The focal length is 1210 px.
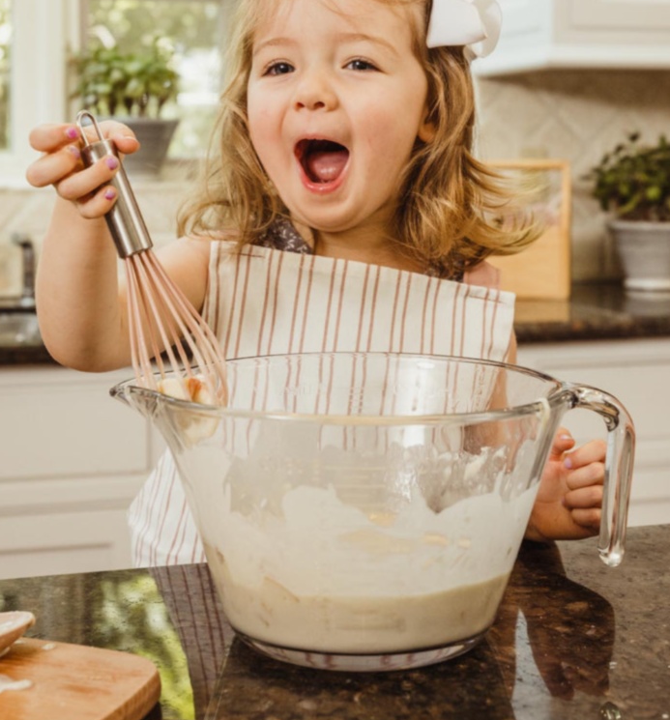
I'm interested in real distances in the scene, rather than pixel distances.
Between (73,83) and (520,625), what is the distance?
1994 millimetres

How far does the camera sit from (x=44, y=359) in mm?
1779

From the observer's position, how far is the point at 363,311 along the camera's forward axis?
1108mm

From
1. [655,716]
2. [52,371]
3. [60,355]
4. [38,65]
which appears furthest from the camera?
[38,65]

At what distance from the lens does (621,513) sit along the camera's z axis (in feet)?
2.20

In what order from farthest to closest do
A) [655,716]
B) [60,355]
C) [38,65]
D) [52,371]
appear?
[38,65] → [52,371] → [60,355] → [655,716]

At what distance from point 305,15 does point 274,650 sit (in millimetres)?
602

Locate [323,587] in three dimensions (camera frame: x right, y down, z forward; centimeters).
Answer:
(-1, 11, 58)

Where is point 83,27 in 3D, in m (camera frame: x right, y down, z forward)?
(-0.51, -0.67, 2.42)

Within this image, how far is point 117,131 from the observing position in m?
0.75

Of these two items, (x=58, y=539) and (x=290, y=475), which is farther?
(x=58, y=539)

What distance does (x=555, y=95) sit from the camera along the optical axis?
2.58 metres

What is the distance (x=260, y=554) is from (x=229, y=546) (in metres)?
0.02

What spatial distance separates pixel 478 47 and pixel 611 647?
652mm

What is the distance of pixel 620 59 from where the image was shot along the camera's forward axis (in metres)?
2.25

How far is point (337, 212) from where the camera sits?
105 centimetres

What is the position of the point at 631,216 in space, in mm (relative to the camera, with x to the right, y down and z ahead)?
(606, -292, 2465)

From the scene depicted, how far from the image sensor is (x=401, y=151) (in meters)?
1.09

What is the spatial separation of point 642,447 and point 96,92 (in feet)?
3.95

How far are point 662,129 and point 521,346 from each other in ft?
3.17

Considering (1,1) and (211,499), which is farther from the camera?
(1,1)

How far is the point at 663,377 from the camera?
203 cm

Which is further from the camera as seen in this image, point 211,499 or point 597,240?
point 597,240
